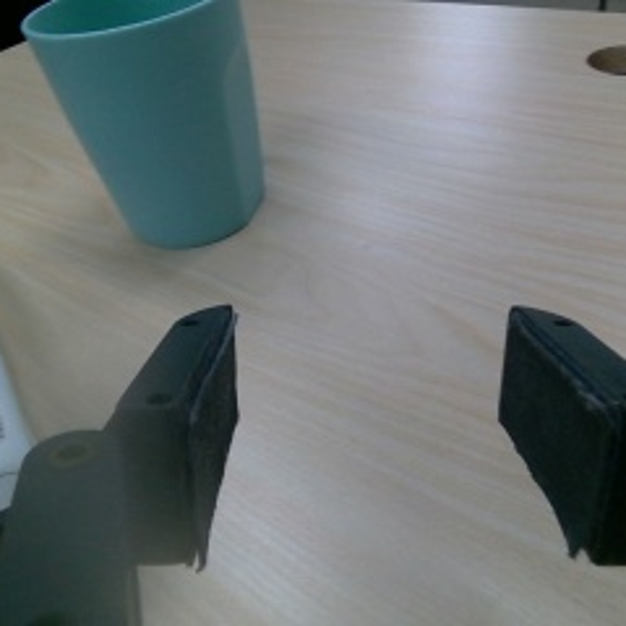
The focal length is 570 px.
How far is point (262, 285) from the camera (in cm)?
24.0
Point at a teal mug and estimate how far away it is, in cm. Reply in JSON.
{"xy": [142, 58], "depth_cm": 20.0}
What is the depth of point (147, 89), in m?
0.208
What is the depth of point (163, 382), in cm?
7.5
